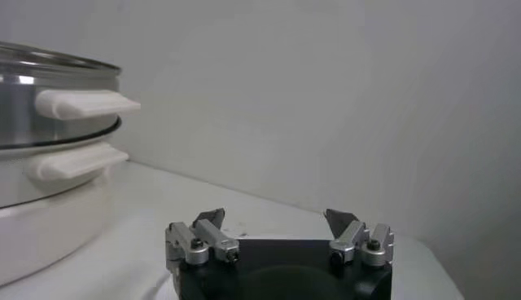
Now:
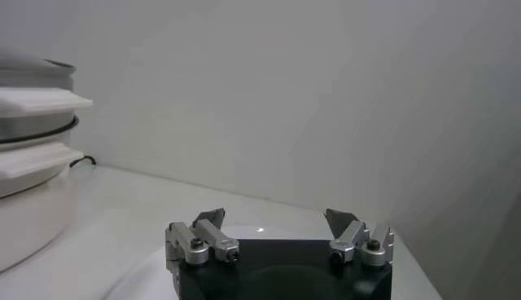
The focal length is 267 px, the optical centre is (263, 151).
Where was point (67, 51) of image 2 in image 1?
[107, 51]
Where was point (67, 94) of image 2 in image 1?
[117, 97]
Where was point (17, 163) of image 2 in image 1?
[72, 164]
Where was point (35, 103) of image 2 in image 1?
[92, 107]
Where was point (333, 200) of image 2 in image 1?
[361, 208]
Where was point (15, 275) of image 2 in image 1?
[62, 269]
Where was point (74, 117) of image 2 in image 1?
[117, 118]
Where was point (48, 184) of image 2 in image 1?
[93, 183]
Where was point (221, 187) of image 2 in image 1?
[250, 191]
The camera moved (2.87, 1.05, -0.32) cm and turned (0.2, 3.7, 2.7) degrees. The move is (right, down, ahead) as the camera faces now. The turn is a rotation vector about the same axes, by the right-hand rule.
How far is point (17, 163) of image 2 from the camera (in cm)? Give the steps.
In image 1: (72, 164)
Lens distortion: small
Corrected for the turn = (72, 164) rotated by (-0.2, -3.7, -2.7) degrees = (45, 175)
Parallax in x = 45 - 17 = 28 px
Pixels from centre = 45 - 263 = -218 px
Depth = (focal length * move right - pixels from centre * move ahead) / parallax = (267 * 2.87 - (-218) * (-0.32)) / 28 = (766.29 - 69.76) / 28 = 696.53 / 28 = 24.9 cm
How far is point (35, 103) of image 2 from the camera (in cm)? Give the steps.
In image 1: (92, 107)
Lens distortion: small
Corrected for the turn = (92, 107) rotated by (-0.2, -3.7, -2.7) degrees = (65, 115)
Parallax in x = 65 - 35 = 30 px
Pixels from centre = 65 - 263 = -198 px
Depth = (focal length * move right - pixels from centre * move ahead) / parallax = (267 * 2.87 - (-198) * (-0.32)) / 30 = (766.29 - 63.36) / 30 = 702.93 / 30 = 23.4 cm
